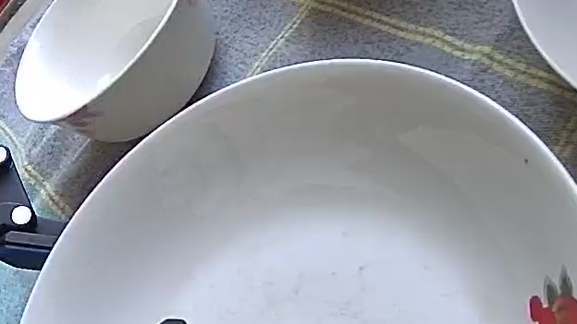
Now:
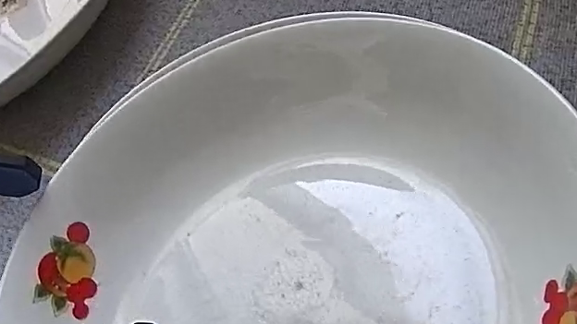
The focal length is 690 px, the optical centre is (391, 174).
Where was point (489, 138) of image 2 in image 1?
out of view
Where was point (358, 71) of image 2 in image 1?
out of view
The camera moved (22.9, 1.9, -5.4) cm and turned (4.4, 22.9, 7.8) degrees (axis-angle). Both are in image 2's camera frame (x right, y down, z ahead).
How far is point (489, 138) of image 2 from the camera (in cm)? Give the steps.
Match in image 1: out of view, so can't triangulate
Estimated depth ≈ 17.9 cm
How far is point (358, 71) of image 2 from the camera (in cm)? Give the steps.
Match in image 1: out of view, so can't triangulate
Estimated depth ≈ 19.2 cm
